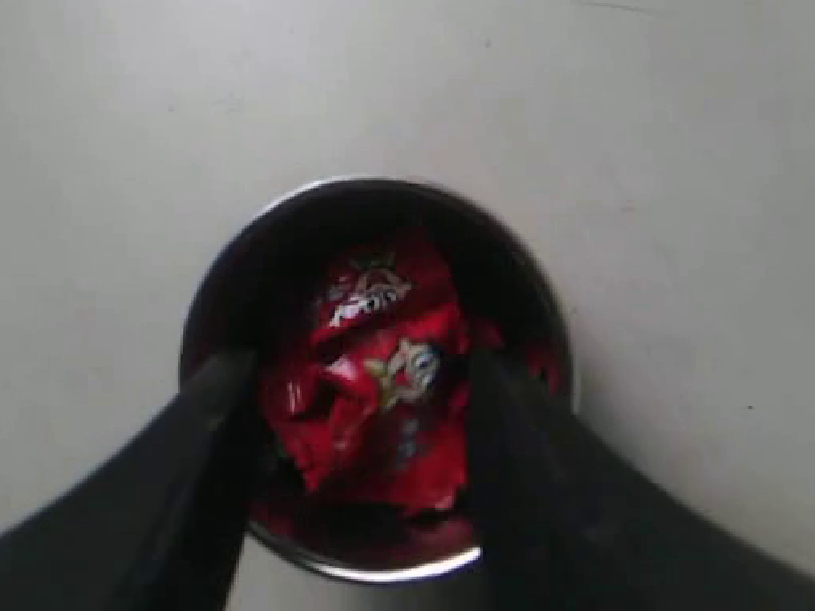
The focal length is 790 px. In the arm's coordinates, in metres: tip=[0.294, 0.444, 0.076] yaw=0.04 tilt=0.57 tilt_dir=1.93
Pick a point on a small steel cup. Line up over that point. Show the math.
Small steel cup: at (259, 258)
Where the gripper would land: (391, 391)
Offset right in the picture ≈ -0.023 m
Offset up in the picture ≈ 0.024 m
Picture right, in the arm's axes = (cos(yaw), sin(yaw)) = (cos(0.04), sin(0.04)) = (0.999, 0.040)
Picture up, in the arm's axes = (-sin(yaw), cos(yaw)) = (-0.040, 0.999)
Move = offset right * picture right + offset up * picture up = -0.023 * (0.999, 0.040) + 0.024 * (-0.040, 0.999) = (-0.024, 0.023) m
Goal = tip + move = (0.294, 0.444) + (-0.024, 0.023) = (0.270, 0.467) m
Distance to move = sqrt((-0.024)^2 + 0.023^2) = 0.033 m
Lined up before the move (within 0.02 m)? 0.033 >= 0.02, so no
